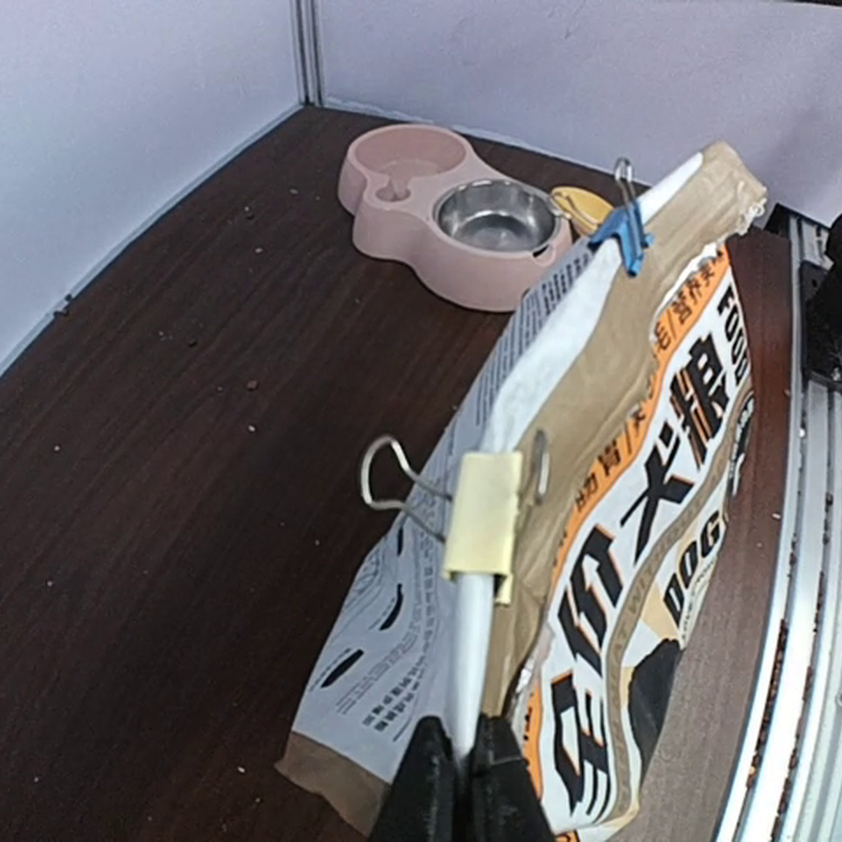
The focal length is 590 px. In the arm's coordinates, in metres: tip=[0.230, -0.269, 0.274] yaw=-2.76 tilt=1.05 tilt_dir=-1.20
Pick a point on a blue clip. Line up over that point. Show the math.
Blue clip: at (625, 220)
Going straight down, the gripper lands at: (449, 790)
Offset right in the picture: about 0.049 m
Offset up in the picture: about 0.141 m
Picture right, in the arm's axes = (cos(yaw), sin(yaw)) = (cos(-2.76), sin(-2.76)) = (-0.928, -0.372)
Picture up, in the arm's axes = (-sin(yaw), cos(yaw)) = (0.372, -0.928)
Move = offset right * picture right + offset up * picture up = 0.049 * (-0.928, -0.372) + 0.141 * (0.372, -0.928) = (0.007, -0.149) m
Goal = tip + move = (0.230, -0.269) + (0.007, -0.149) = (0.237, -0.418) m
Length of the move = sqrt(0.007^2 + (-0.149)^2) = 0.149 m
Lined up already (within 0.02 m)? 0.149 >= 0.02, so no
